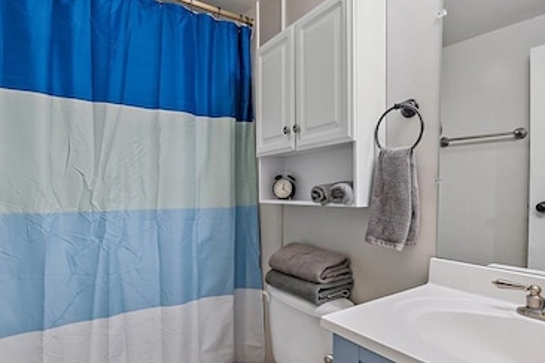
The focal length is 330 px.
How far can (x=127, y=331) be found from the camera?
1482 mm

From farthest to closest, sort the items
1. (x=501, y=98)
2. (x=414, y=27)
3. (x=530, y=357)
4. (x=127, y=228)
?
(x=127, y=228) → (x=414, y=27) → (x=501, y=98) → (x=530, y=357)

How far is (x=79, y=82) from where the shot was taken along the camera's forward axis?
4.71 ft

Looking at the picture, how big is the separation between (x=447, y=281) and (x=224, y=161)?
1.18 metres

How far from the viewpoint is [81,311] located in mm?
1388

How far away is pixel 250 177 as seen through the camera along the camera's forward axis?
187 centimetres

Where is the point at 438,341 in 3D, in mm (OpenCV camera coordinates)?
(425, 418, 842)

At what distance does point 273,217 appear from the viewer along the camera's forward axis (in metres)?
1.83

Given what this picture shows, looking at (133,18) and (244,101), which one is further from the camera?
(244,101)

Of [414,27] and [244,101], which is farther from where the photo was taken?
[244,101]

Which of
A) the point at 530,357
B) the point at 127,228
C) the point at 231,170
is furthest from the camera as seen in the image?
the point at 231,170

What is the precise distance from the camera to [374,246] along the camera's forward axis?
129 cm

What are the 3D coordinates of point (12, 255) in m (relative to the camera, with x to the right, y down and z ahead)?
(-1.03, 0.30, 1.27)

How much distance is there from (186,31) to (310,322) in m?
1.49

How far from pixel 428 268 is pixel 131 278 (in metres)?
1.26

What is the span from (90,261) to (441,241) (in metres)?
1.41

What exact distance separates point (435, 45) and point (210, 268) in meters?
1.38

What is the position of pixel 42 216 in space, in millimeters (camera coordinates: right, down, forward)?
(-954, 152, 1334)

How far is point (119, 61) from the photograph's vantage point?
1.54 m

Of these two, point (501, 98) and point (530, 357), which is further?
point (501, 98)

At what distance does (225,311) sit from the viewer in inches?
68.9

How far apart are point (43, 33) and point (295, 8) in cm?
111

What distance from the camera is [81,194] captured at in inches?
56.2
